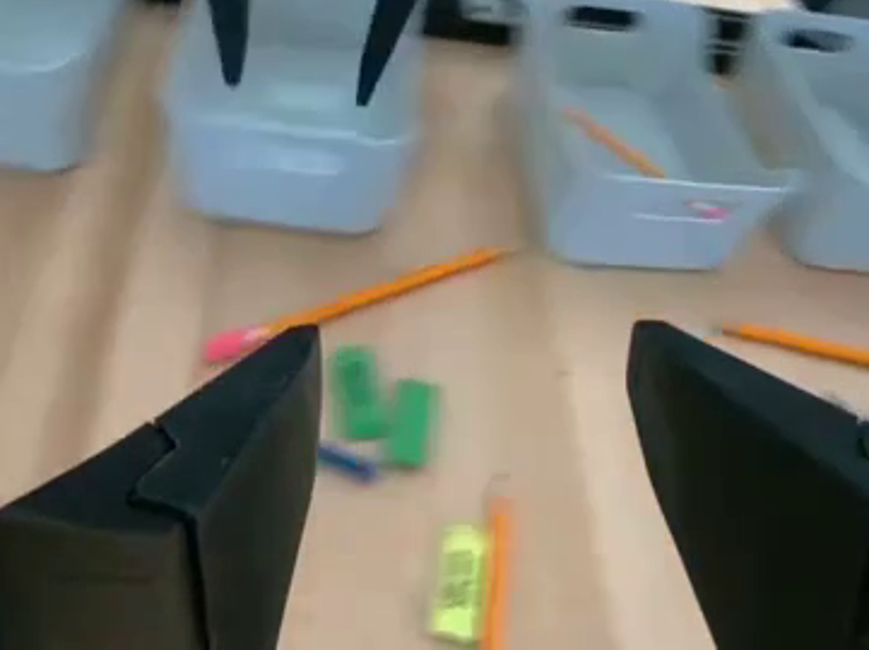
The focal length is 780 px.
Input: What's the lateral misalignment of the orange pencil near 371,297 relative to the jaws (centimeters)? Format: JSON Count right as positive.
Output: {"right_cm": -2.6}
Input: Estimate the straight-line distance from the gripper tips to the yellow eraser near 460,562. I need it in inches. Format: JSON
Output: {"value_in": 10.4}
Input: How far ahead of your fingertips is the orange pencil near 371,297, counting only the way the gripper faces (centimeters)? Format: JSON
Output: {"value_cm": 29.1}
